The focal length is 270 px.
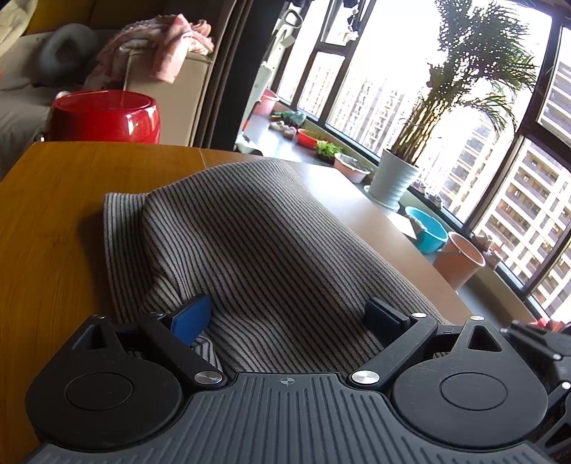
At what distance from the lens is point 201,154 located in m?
0.36

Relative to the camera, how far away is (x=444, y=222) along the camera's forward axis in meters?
1.78

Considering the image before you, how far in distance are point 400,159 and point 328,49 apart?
2.09 meters

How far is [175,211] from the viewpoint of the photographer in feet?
0.56

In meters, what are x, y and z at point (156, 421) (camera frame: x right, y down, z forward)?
(-0.029, 0.041, 0.043)

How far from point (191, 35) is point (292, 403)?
0.83 metres

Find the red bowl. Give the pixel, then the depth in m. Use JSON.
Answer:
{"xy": [104, 116], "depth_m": 0.328}

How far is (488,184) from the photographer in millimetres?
1500

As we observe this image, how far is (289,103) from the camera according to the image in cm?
347.5

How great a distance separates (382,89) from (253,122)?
147.7 cm

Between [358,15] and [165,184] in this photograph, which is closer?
[165,184]

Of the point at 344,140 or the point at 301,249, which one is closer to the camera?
the point at 301,249

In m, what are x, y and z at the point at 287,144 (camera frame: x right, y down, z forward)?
(0.005, -0.899, 2.537)

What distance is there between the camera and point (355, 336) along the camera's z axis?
5.11 inches

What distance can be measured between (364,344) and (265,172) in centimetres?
15.1

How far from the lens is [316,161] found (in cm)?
234.5

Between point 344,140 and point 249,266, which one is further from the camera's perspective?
point 344,140

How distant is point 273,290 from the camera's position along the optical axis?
15.1 cm
